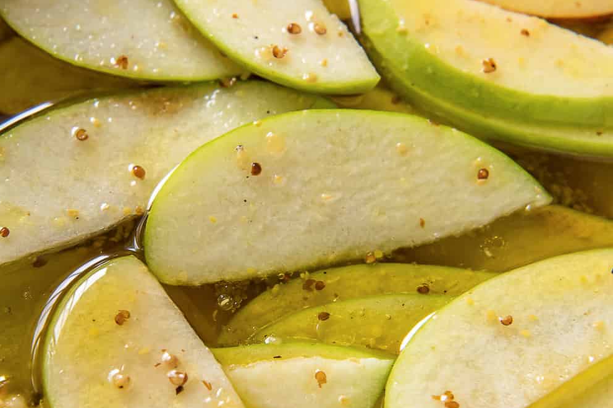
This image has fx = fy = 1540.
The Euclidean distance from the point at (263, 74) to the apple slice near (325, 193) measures 2.4 cm.
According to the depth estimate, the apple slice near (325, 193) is 27.0 cm from the camera.
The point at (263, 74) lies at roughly 27.4 cm from the camera.
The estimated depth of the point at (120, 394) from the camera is 25.7 cm.
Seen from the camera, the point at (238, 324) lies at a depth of 26.8 cm.
